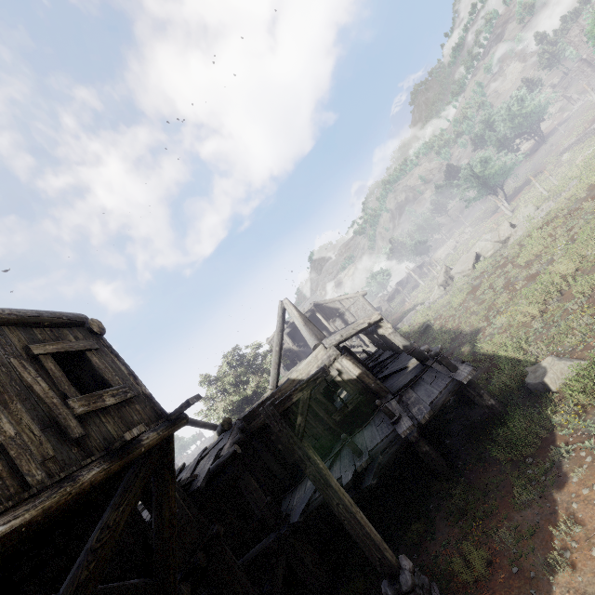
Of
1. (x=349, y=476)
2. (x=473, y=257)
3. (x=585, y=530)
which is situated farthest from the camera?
(x=473, y=257)

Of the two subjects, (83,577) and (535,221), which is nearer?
(83,577)

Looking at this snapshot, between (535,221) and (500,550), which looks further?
(535,221)

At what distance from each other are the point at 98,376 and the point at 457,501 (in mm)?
8446

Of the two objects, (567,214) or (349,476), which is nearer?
(349,476)

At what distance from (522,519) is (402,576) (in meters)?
2.62

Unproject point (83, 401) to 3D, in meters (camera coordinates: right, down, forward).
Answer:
(-3.39, 1.64, 4.71)

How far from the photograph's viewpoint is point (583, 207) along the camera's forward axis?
1467cm

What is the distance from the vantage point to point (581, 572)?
4.25m

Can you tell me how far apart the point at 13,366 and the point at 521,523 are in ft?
29.5

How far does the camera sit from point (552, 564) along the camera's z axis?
4.49 meters

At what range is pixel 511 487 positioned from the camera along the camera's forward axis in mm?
6199

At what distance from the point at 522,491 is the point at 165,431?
7052mm

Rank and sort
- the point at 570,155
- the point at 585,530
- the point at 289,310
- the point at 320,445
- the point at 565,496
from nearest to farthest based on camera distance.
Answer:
the point at 585,530 → the point at 565,496 → the point at 320,445 → the point at 289,310 → the point at 570,155

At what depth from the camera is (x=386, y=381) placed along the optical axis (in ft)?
43.2

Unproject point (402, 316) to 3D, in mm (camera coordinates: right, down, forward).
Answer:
(16403, 2989, 46656)

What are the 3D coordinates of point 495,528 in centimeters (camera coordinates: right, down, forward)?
(386, 450, 579)

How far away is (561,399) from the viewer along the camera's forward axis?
7305 millimetres

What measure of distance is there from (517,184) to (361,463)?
68679 mm

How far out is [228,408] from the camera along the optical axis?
26.6 m

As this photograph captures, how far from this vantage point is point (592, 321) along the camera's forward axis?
869cm

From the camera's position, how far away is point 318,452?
11.1 metres

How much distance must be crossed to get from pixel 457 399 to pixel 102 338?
1195 centimetres
